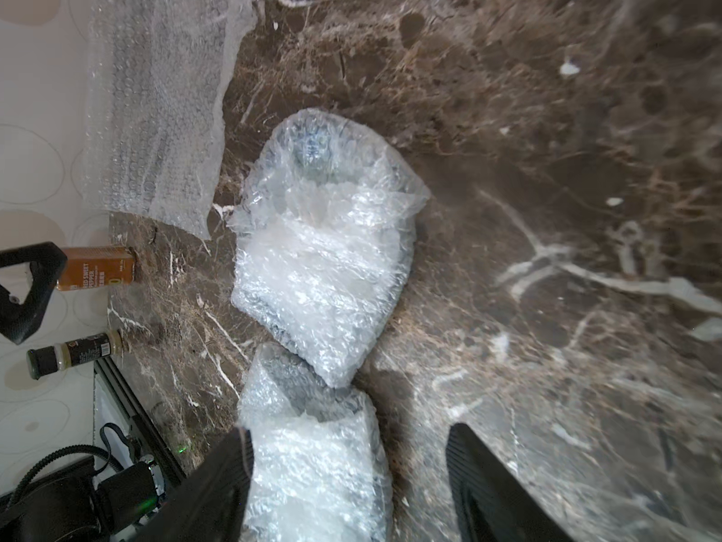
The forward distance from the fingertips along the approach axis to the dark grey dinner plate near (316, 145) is 14 centimeters.
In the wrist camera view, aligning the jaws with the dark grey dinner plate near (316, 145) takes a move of 2 centimeters left and 7 centimeters up.
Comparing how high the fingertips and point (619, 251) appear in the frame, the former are lower.
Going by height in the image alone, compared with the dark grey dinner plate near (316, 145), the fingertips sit lower.
